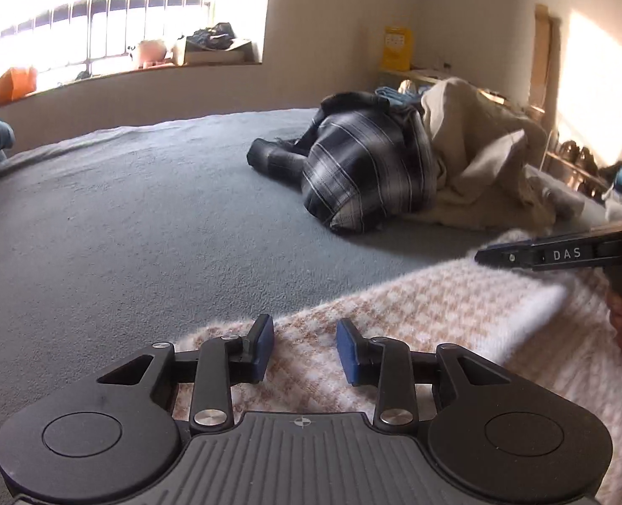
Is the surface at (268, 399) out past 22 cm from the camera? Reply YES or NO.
NO.
